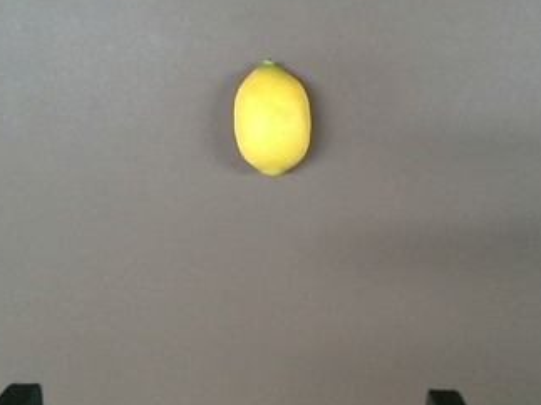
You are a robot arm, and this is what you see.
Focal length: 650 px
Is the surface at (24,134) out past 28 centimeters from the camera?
Yes

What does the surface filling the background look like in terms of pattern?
It is plain grey with no printed pattern, just some soft shading.

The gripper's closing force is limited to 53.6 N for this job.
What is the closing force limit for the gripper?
53.6 N

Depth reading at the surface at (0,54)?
The surface at (0,54) appears at a camera distance of 55.4 centimeters.

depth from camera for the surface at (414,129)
The z-distance from the camera to the surface at (414,129) is 56.2 centimeters.

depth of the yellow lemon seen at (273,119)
The yellow lemon seen at (273,119) appears at a camera distance of 50.4 centimeters.

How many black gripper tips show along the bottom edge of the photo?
two tips

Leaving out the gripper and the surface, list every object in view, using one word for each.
lemon

